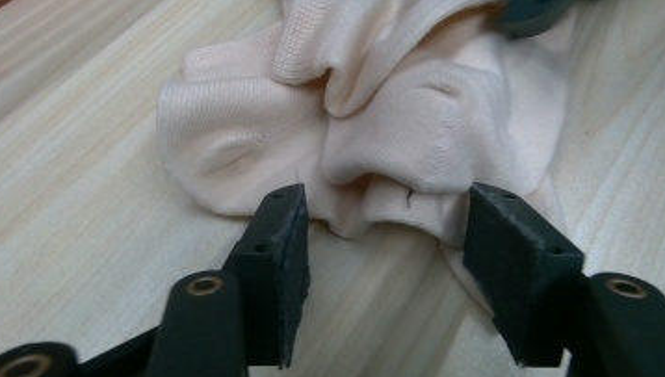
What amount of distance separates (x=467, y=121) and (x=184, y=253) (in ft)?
0.27

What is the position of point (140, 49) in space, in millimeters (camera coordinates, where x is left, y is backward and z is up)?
(66, -143, 48)

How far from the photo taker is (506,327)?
75mm

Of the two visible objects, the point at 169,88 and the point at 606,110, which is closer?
the point at 169,88

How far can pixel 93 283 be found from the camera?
0.11 metres

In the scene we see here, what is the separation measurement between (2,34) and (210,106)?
0.341 ft

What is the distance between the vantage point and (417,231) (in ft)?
0.38

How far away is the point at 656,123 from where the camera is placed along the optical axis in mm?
131

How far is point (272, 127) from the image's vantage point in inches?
3.92

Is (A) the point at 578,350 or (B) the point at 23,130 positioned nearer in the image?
(A) the point at 578,350

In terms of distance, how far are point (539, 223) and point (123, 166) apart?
4.50 inches

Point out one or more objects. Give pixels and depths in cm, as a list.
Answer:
- pale pink sock (368, 127): 8.3 cm

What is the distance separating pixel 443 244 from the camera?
0.364ft

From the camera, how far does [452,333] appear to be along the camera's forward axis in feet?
0.34

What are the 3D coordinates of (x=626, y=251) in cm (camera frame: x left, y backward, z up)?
(-8.6, -11.3, -1.9)

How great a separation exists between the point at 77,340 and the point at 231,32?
10.7 centimetres

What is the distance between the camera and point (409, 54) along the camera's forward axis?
0.280 feet

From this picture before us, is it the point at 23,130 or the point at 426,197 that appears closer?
the point at 426,197
